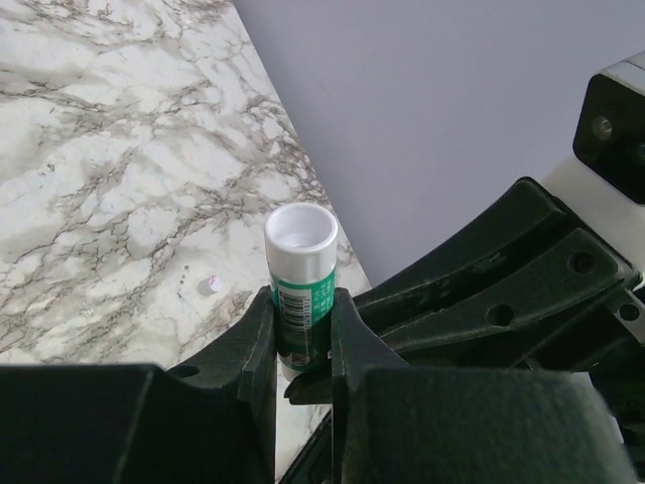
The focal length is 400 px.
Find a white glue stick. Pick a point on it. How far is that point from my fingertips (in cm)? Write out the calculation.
Where the fingertips would meet: pixel (307, 297), depth ≈ 14.9 cm
White glue stick: pixel (300, 231), depth ≈ 10.6 cm
Forward = object depth − fingertip depth = 10.6 − 14.9 = -4.3 cm
Right of the fingertips ≈ 0.0 cm
Down from the fingertips ≈ -2.3 cm
Distance = √(forward² + right² + down²) = √((-4.3)² + 0.0² + (-2.3)²) = 4.9 cm
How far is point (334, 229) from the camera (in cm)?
10.3
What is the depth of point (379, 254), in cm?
79.3
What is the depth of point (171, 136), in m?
0.511
